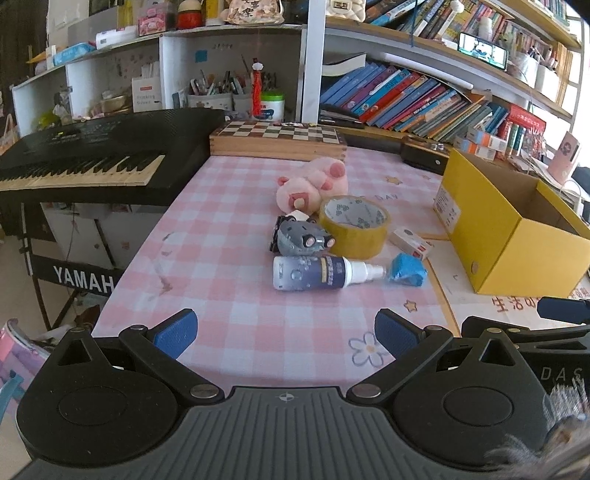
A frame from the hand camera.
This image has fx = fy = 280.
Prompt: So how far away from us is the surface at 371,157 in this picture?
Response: 60.7 cm

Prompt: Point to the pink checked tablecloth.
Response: 221,259

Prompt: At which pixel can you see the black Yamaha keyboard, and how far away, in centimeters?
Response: 85,163, 49.5 cm

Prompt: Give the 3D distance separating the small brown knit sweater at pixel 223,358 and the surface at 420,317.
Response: Small brown knit sweater not found

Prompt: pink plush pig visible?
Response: Yes

